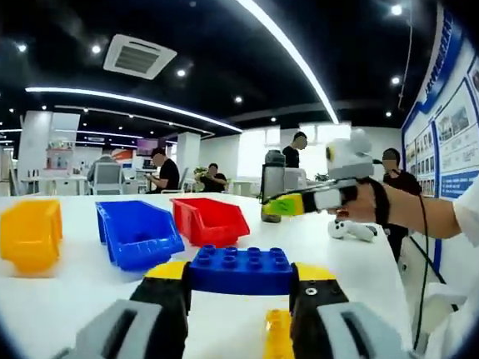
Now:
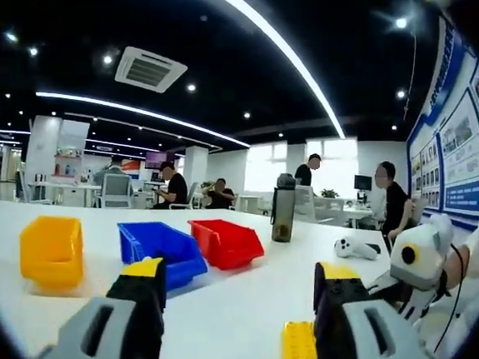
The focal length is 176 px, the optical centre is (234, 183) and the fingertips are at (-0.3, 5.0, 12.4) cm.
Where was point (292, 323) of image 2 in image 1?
[277, 312]
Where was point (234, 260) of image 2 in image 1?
[217, 238]
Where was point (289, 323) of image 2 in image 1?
[273, 312]
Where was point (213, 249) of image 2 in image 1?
[194, 227]
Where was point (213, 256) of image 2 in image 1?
[194, 234]
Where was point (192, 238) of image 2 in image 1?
[170, 215]
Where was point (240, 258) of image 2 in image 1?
[223, 237]
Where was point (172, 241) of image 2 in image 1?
[150, 218]
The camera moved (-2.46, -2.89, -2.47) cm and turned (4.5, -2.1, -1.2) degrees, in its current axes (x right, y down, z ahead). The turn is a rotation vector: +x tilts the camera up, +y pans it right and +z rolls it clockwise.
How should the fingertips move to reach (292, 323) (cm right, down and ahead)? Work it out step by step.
Same point in image 1: (277, 312)
Lens distortion: too large to triangulate
Depth ≈ 14.5 cm
Right of the camera ≈ 6.7 cm
Down from the camera ≈ 16.0 cm
Offset = (right, down, depth) - fingertips = (6.7, 16.0, 14.5) - (-0.3, 5.0, 12.4) = (7.0, 11.0, 2.1) cm
Would the fingertips close on that exact spot? no
